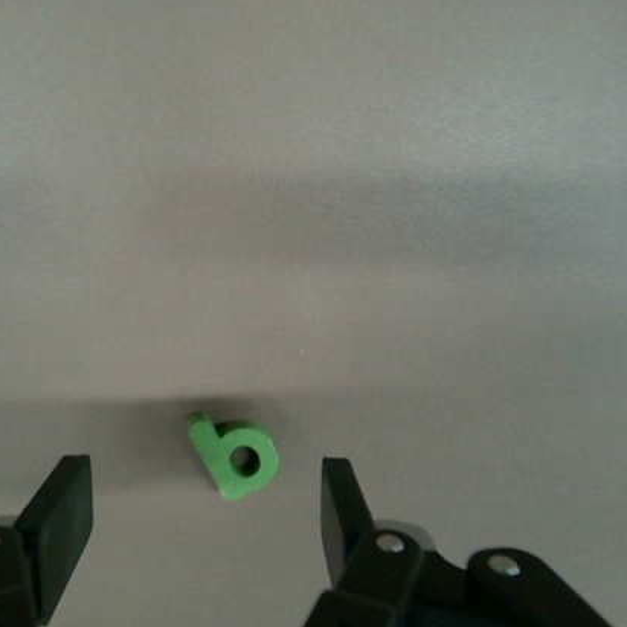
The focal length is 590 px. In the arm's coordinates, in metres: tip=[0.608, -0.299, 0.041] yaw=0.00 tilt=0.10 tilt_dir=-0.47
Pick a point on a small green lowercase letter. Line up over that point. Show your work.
Small green lowercase letter: pixel (237, 459)
Going straight down, the gripper lands at: (201, 452)
Gap right in the picture ≈ 0.013 m
Gap up in the picture ≈ -0.007 m
Picture right, in the arm's axes = (cos(yaw), sin(yaw)) = (cos(0.00), sin(0.00)) = (1.000, 0.000)
Picture up, in the arm's axes = (-sin(yaw), cos(yaw)) = (0.000, 1.000)
Move = gap right × picture right + gap up × picture up = 0.013 × (1.000, 0.000) + (-0.007) × (0.000, 1.000) = (0.013, -0.007) m
Goal = tip + move = (0.608, -0.299) + (0.013, -0.007) = (0.621, -0.306) m
Length of the move = √(0.013² + (-0.007)²) = 0.015 m
Lined up to begin with (within 0.02 m)? 0.015 < 0.02, so yes
